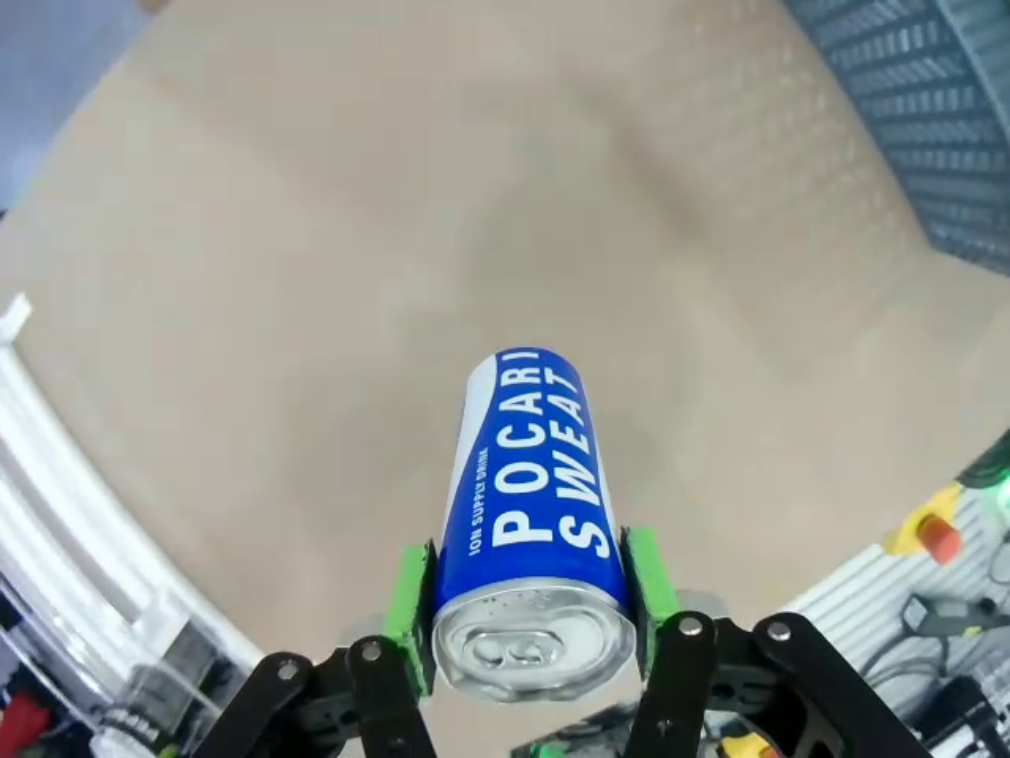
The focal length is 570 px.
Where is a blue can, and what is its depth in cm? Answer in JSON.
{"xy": [531, 596], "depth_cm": 11.4}
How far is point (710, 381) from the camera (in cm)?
32.9
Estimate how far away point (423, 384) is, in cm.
32.8
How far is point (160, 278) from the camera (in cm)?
30.3
